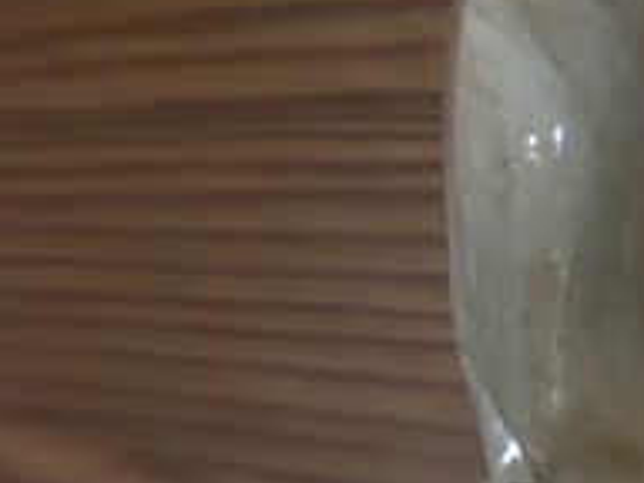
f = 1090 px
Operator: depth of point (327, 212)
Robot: The camera sees point (327, 212) at a depth of 24.2cm.
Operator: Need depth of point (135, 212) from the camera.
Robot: The distance between the lens and point (135, 212) is 26.6cm.
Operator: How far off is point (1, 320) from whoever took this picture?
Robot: In camera coordinates, point (1, 320) has a depth of 28.3cm.
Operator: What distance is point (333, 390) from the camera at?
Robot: Seen from the camera, point (333, 390) lies at a depth of 24.0cm.
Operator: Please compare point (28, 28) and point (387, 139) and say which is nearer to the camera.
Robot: Of the two, point (28, 28) and point (387, 139), the one nearest the camera is point (387, 139).
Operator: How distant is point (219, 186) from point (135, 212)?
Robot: Taking depth into account, point (135, 212) and point (219, 186) are 2.3cm apart.
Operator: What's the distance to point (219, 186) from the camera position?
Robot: The range from the camera to point (219, 186) is 25.6cm.
